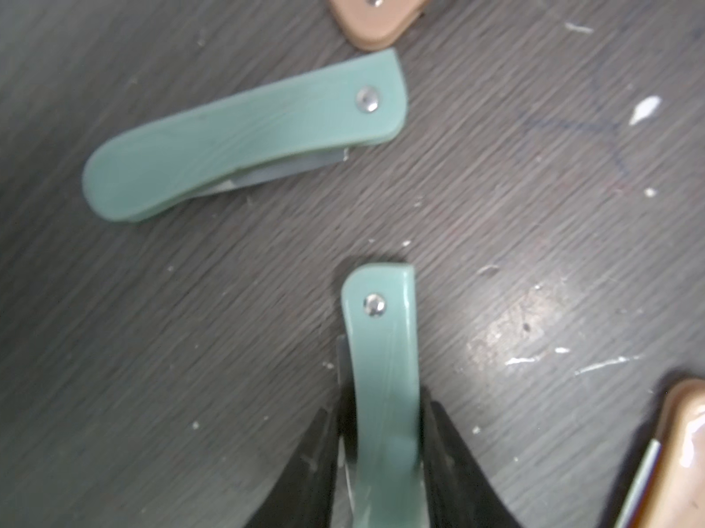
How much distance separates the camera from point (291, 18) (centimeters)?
Around 8.3 centimeters.
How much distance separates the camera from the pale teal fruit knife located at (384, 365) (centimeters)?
Around 8.1 centimeters.
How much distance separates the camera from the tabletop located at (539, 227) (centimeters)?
Around 8.2 centimeters.
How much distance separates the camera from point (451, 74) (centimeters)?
Around 8.0 centimeters.
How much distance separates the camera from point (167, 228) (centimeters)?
Around 9.3 centimeters.
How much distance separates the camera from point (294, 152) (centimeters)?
Around 8.1 centimeters.
